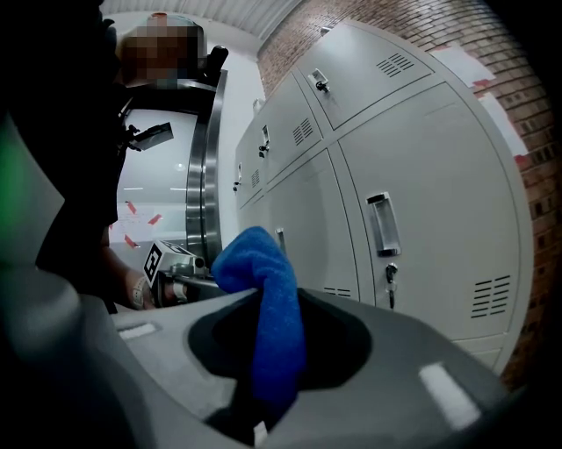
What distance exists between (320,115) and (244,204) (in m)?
0.530

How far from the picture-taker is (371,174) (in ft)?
0.694

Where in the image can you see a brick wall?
[492,53]

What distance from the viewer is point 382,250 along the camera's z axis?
0.655 ft

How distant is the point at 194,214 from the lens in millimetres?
822

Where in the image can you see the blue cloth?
(268, 324)

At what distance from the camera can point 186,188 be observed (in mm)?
842

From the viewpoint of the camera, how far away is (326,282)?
11.54 inches

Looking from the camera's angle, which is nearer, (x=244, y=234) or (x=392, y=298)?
(x=244, y=234)

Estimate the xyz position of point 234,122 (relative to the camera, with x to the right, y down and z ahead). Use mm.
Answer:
(-392, -829, 896)

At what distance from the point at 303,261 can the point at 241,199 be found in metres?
0.523

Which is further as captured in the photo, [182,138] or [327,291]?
[182,138]

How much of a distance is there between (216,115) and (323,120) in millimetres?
1096

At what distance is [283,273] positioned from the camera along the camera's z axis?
0.096 metres

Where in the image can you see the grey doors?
[413,227]

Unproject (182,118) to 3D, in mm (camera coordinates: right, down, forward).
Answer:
(-999, -1050, 929)

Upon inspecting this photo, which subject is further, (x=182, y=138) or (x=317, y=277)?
(x=182, y=138)

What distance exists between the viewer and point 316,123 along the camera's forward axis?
305 millimetres

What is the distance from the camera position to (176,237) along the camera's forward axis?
0.739m

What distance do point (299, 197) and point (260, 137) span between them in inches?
16.13
